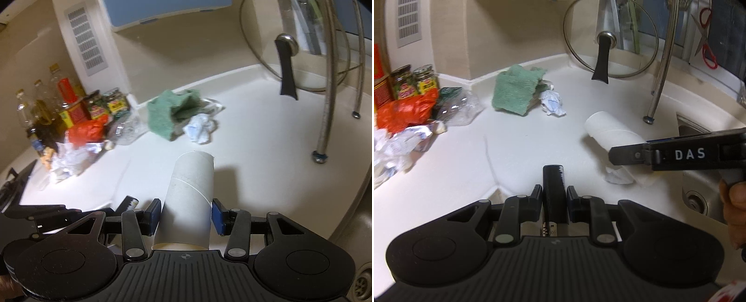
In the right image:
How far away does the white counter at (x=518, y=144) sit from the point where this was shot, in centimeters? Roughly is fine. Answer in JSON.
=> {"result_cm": 27}
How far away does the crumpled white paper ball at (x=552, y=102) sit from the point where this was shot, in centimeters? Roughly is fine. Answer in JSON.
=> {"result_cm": 32}
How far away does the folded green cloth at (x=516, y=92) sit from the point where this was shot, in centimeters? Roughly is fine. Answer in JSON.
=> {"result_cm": 30}
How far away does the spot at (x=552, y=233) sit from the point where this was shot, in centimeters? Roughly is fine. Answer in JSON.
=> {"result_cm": 11}
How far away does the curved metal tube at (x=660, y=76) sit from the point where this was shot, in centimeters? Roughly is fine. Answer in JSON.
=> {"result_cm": 29}
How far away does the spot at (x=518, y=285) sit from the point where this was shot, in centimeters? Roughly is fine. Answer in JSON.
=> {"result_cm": 4}
